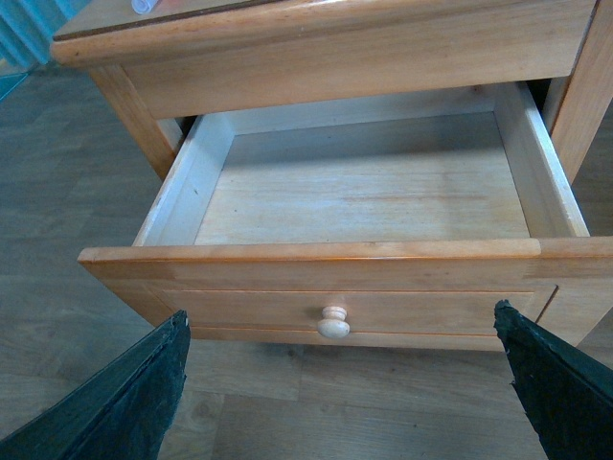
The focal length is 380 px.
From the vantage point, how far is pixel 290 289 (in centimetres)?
28.0

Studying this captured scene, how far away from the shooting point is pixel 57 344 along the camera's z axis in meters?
0.76

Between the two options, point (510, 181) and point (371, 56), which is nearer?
point (371, 56)

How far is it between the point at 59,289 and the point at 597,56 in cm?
99.3

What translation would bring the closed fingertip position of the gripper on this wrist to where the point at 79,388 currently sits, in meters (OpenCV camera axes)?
(-0.049, 0.006, -0.031)

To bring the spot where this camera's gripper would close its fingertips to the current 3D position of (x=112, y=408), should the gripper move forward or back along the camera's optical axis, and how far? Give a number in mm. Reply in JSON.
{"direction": "back", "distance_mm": 34}

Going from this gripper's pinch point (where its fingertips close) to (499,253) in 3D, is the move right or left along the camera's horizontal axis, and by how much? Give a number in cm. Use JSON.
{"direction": "right", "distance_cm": 10.4}

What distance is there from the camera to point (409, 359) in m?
0.61

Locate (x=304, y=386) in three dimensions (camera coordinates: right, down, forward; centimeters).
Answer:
(-0.4, 24.4, 61.3)

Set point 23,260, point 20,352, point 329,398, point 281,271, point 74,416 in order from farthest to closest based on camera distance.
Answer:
point 23,260
point 20,352
point 329,398
point 281,271
point 74,416

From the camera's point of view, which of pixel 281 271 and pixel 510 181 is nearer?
pixel 281 271

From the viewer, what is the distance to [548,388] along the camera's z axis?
82mm

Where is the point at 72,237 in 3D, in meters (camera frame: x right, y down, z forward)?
(-0.588, 0.006, 0.950)

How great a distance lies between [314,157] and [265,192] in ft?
0.25

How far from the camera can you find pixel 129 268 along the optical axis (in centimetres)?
28.4

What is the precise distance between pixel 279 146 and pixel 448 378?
16.78 inches

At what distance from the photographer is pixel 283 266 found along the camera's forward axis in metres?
0.26

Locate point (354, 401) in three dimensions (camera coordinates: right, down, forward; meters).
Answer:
(0.074, 0.256, 0.585)

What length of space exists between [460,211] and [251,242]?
0.21 m

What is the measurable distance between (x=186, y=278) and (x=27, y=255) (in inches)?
35.54

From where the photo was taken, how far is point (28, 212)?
41.69 inches

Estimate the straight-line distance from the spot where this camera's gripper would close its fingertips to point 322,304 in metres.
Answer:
0.19

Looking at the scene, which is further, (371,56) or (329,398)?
(329,398)

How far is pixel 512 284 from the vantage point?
0.24 m

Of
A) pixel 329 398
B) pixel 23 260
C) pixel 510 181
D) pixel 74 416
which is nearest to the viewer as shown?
pixel 74 416

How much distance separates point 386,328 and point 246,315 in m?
0.12

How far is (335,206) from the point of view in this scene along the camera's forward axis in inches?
16.31
